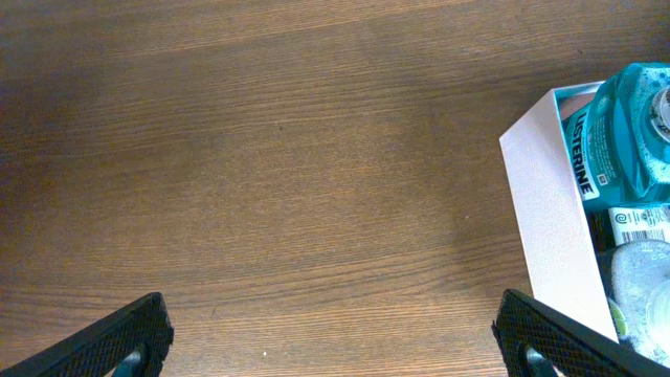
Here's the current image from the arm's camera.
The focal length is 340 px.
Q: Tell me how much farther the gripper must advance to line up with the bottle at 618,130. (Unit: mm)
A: 105
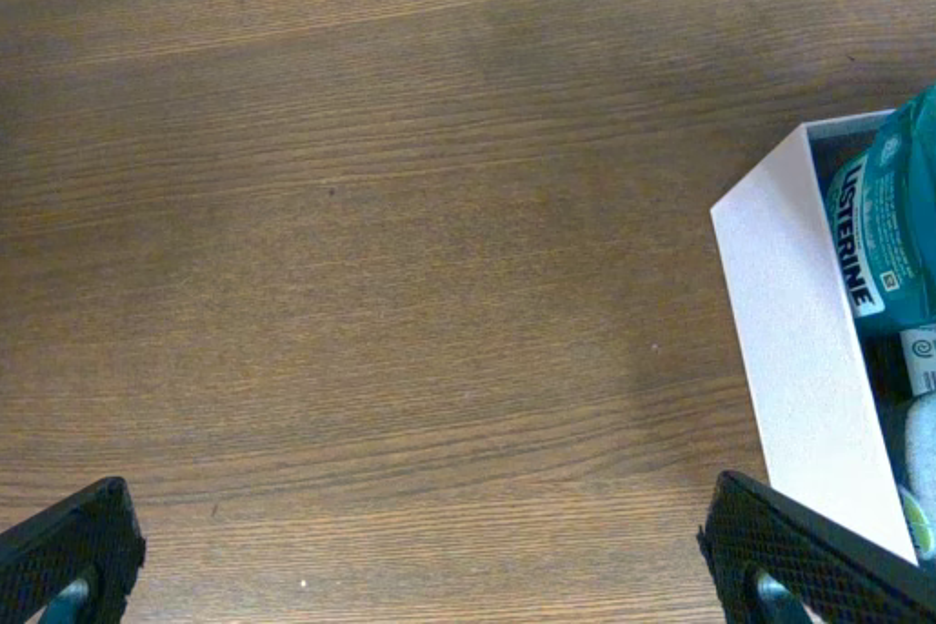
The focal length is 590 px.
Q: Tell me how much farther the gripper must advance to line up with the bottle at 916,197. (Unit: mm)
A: 105
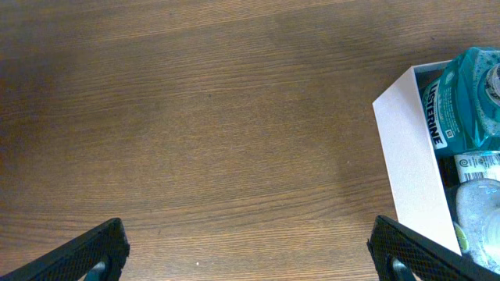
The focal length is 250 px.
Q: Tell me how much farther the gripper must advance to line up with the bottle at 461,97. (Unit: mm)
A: 105
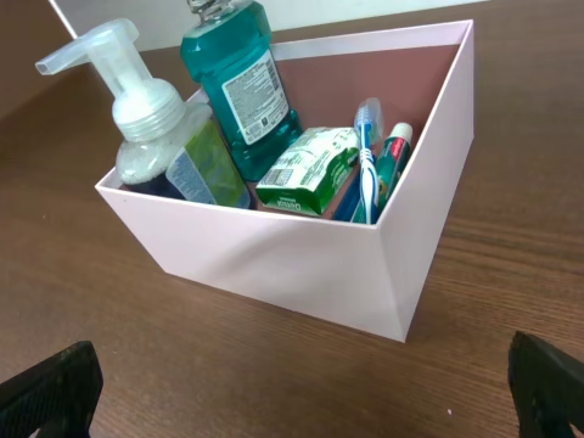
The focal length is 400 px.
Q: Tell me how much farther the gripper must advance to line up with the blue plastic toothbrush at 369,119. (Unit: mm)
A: 241
